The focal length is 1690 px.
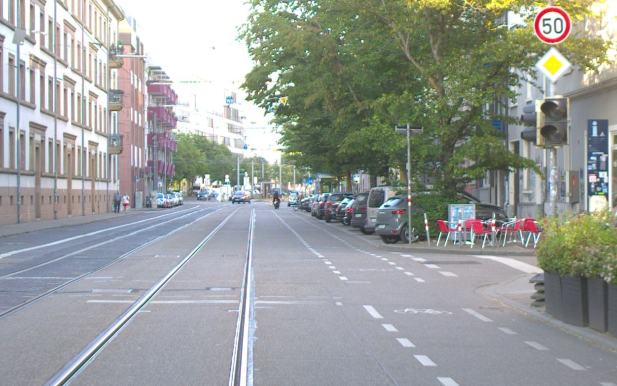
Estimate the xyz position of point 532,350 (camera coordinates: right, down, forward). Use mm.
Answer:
(2034, 1415, 15350)

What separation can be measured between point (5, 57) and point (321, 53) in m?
12.8

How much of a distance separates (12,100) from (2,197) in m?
4.41

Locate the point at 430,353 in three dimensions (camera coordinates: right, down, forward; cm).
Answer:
(106, 138, 1463)

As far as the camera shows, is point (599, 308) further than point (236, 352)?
Yes

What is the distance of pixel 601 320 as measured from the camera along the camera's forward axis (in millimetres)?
19288

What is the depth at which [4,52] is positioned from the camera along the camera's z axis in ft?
222

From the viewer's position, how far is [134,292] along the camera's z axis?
22.1 metres

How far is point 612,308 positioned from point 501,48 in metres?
28.1

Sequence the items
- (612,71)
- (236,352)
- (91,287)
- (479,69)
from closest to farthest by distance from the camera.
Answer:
(236,352) → (91,287) → (479,69) → (612,71)

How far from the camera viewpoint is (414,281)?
2625 cm

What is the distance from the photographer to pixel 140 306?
779 inches

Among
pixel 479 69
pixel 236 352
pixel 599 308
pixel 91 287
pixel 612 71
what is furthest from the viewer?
pixel 612 71

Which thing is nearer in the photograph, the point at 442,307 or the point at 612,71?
the point at 442,307

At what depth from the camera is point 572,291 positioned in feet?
72.1

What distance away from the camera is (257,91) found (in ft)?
229

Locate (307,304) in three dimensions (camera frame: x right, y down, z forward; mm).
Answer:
(-17, 1337, 20362)

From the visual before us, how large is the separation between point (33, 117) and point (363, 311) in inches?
2264

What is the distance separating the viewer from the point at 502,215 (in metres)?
45.0

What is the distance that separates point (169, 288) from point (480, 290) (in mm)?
4346

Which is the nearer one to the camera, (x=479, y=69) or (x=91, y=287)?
(x=91, y=287)

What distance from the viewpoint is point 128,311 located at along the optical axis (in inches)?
746

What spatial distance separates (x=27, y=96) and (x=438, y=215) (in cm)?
2869
